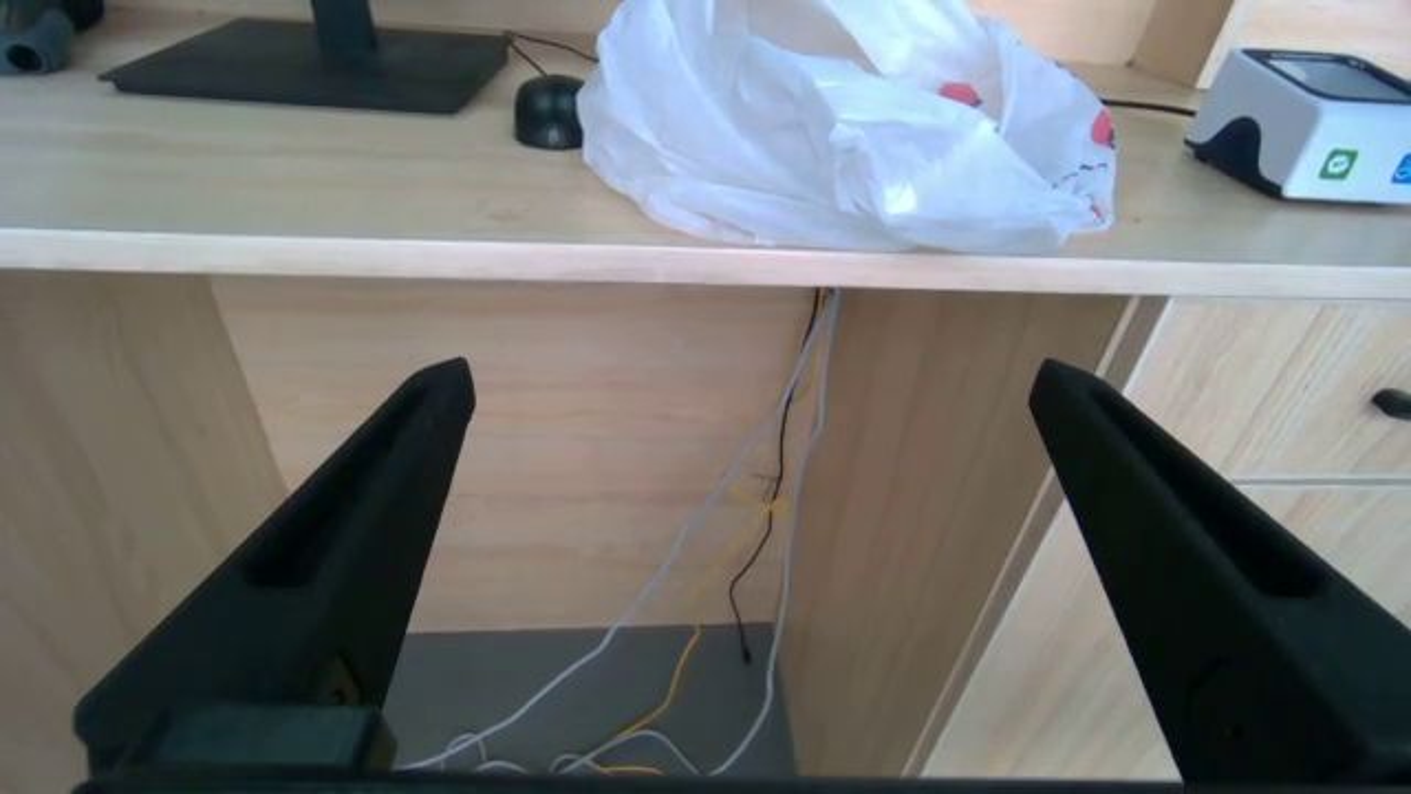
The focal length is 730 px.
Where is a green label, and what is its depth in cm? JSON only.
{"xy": [1339, 162], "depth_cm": 41.6}
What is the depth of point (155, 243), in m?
0.32
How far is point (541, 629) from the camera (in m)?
1.15
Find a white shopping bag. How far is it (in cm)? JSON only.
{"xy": [860, 124], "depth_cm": 28.7}
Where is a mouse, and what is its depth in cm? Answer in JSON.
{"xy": [545, 102], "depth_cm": 43.1}
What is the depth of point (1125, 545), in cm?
10.4
